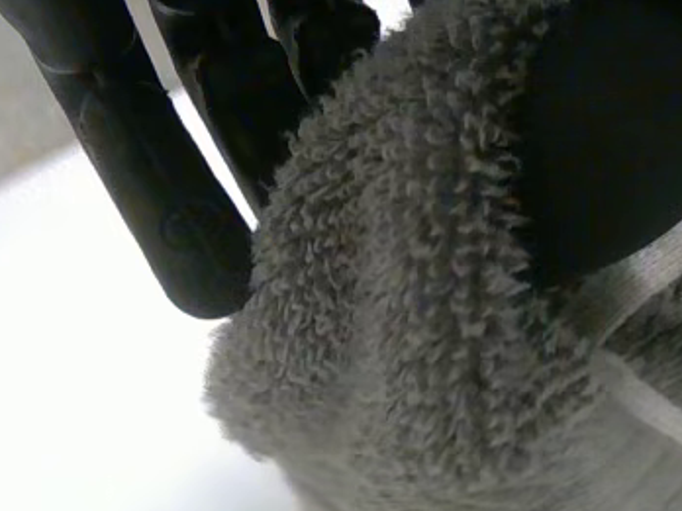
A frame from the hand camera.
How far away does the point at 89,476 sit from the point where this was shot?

about 35.1 cm

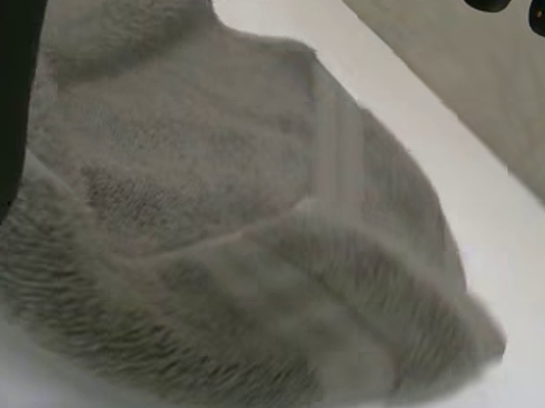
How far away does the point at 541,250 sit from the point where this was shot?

about 52.1 cm

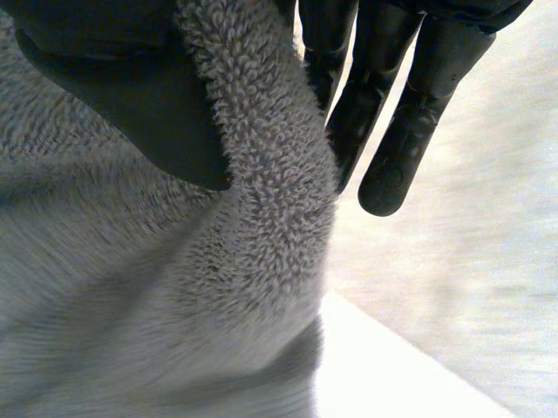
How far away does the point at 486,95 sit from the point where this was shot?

about 50.5 cm

